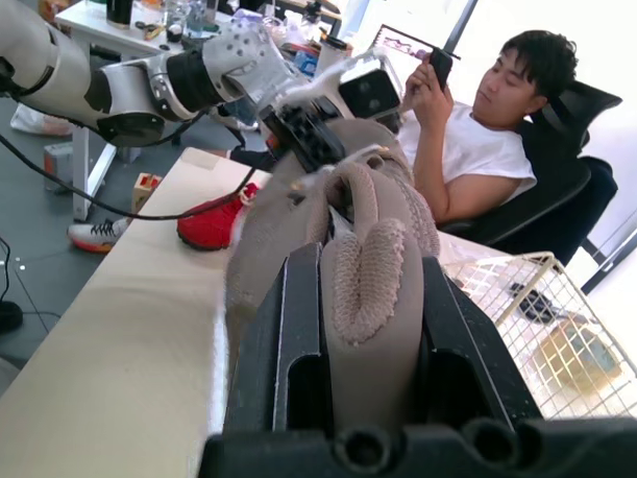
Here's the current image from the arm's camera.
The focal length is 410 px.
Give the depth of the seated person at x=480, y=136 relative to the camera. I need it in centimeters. Somewhere near 108.5 centimeters.
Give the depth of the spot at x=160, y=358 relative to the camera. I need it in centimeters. 39.7 centimeters from the camera.
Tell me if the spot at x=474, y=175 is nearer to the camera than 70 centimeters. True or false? false
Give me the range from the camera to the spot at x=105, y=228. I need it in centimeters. Estimated at 156.2 centimeters.
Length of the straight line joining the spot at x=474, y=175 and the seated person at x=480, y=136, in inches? approx 7.3 inches
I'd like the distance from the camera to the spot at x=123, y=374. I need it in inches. Roughly 14.7 inches.
